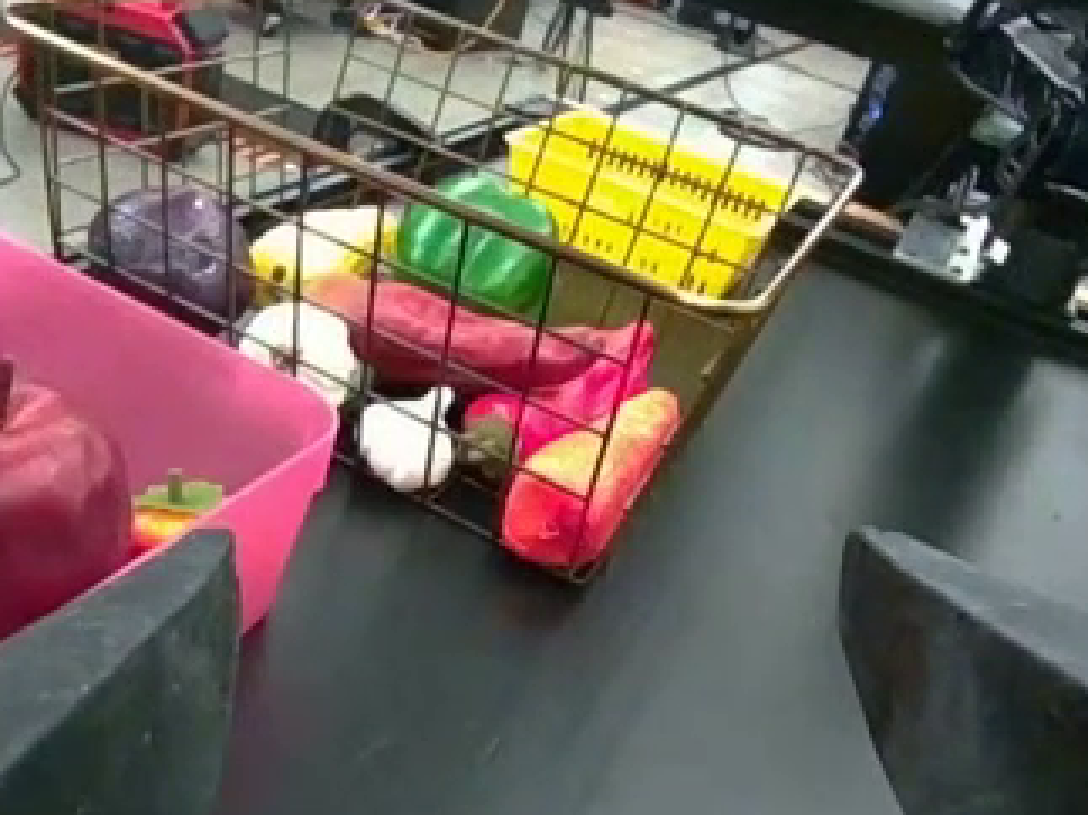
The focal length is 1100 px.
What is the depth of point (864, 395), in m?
0.557
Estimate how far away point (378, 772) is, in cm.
28.8
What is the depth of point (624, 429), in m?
0.413
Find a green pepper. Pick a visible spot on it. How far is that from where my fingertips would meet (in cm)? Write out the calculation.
Where the fingertips would meet: pixel (548, 575), depth ≈ 11.0 cm
Green pepper: pixel (500, 271), depth ≈ 44.3 cm
Forward = object depth - fingertip depth = 44.3 - 11.0 = 33.3 cm
Right of the fingertips ≈ 1.1 cm
Down from the fingertips ≈ -6.5 cm
Total distance = √(forward² + right² + down²) = √(33.3² + 1.1² + (-6.5)²) = 33.9 cm
